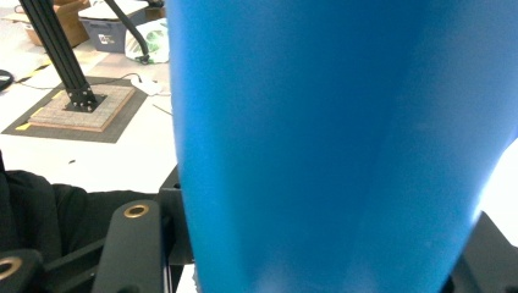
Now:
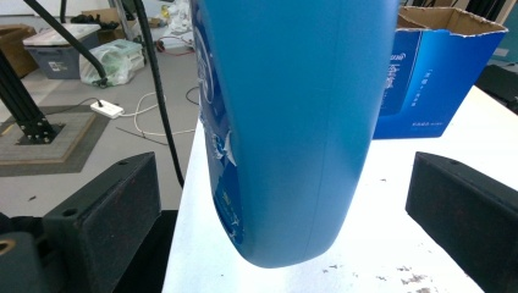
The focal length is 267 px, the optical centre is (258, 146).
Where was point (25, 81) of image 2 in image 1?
[76, 50]
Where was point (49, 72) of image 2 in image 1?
[98, 44]
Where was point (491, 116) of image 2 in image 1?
out of view
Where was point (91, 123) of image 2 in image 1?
[129, 98]
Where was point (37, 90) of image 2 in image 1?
[85, 61]
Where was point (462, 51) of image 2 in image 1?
out of view
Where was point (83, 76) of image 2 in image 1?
[128, 51]
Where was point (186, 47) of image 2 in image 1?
hidden
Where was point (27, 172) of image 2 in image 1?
[70, 137]
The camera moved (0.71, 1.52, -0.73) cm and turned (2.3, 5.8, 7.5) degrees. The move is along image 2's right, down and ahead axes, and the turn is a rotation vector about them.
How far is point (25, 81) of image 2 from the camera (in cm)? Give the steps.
Same point in image 1: (76, 50)
Lens distortion: small
Without the rotation = (76, 50) rotated by (-2.3, -5.8, -7.5) degrees = (25, 83)
Shift in y = 83 - 81 = 2 px, too small to triangulate
Depth by eye ~ 190.6 cm
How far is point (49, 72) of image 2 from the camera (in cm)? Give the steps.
Same point in image 1: (98, 44)
Lens distortion: small
Without the rotation = (98, 44) rotated by (-2.3, -5.8, -7.5) degrees = (49, 74)
Shift in y = 74 - 72 = 2 px, too small to triangulate
Depth by eye ~ 188.4 cm
